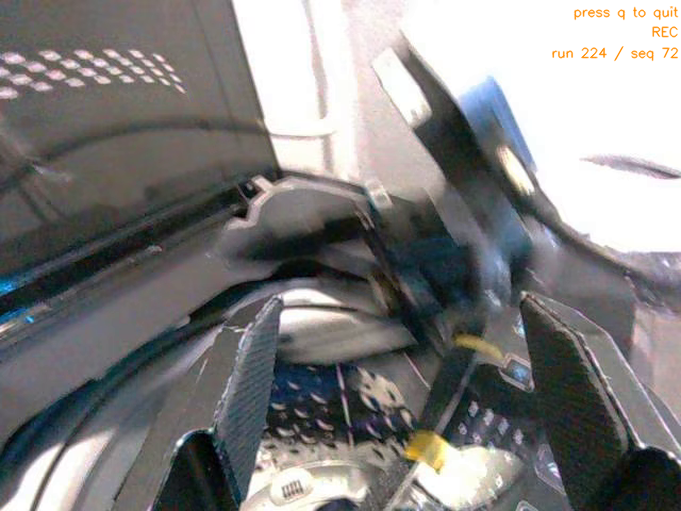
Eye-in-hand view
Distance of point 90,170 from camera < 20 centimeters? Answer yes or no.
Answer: No
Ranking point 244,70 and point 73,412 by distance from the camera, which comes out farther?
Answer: point 244,70
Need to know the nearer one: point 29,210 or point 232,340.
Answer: point 232,340
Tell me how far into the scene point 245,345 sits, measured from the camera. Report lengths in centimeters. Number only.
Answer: 8.4
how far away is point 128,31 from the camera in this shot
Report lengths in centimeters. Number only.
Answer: 36.4
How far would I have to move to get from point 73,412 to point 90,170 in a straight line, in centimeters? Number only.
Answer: 21.0
